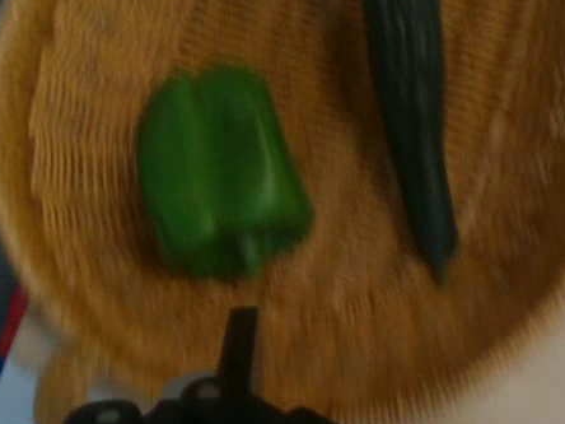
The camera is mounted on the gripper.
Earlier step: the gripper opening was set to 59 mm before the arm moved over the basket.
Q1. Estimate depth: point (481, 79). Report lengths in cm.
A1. around 36.0 cm

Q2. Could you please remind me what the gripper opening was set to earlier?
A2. 59 mm

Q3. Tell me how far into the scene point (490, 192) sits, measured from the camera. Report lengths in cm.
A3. around 34.7 cm

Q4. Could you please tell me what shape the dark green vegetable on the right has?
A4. It is long and slender, tapering towards one end.

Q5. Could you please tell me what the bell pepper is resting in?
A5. The bell pepper is resting in a woven basket.

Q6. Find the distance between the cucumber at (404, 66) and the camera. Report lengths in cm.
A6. around 32.5 cm

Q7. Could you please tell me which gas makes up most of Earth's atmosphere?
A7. Nitrogen

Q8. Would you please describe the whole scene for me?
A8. A woven, tan-brown basket fills most of the view, with a green bell pepper and a long dark green vegetable inside it. Part of a black gripper shows at the bottom edge, and the image is somewhat blurry.

